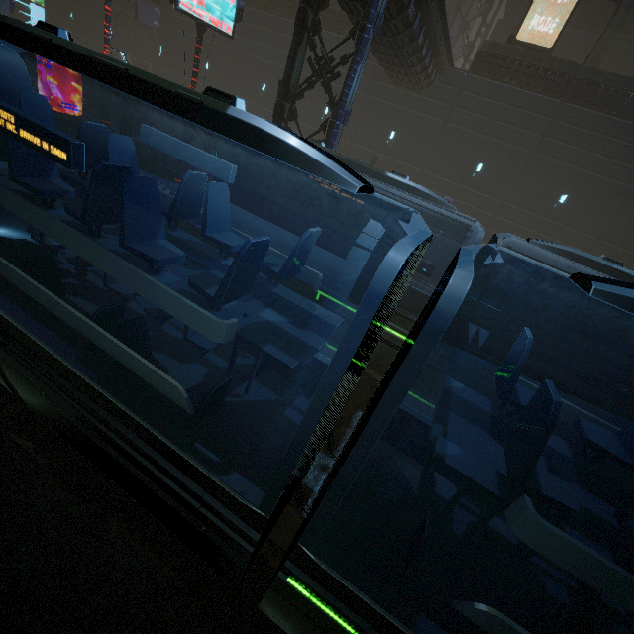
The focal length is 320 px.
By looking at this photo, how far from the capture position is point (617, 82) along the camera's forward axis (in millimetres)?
18156

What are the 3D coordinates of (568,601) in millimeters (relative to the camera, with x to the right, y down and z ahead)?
(3190, 3618, 4027)

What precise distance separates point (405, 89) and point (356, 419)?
76.8 feet

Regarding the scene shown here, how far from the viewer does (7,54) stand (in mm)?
5512

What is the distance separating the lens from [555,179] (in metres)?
20.3

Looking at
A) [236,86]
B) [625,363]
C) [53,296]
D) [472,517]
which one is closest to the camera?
[53,296]

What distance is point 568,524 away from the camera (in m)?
2.59

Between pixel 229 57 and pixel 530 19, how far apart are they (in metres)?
25.6

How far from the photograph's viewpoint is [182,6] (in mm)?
13508

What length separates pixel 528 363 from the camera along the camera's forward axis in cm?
798

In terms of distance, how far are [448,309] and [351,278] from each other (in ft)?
32.2

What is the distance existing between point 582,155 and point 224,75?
27.7 m

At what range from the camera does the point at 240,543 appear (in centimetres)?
334

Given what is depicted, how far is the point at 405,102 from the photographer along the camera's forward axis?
22188mm

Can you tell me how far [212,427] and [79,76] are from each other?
46593mm

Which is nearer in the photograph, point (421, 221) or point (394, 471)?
point (394, 471)

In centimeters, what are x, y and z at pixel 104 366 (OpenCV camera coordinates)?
(-313, 72, 467)

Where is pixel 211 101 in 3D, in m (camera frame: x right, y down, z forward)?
(-1.05, -2.14, 3.15)

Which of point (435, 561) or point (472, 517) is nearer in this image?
point (435, 561)

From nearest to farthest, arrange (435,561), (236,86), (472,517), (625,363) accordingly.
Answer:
(435,561) < (472,517) < (625,363) < (236,86)

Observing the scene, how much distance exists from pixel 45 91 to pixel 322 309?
3576cm

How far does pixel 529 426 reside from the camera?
243 cm

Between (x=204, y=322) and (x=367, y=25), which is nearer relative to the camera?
(x=204, y=322)
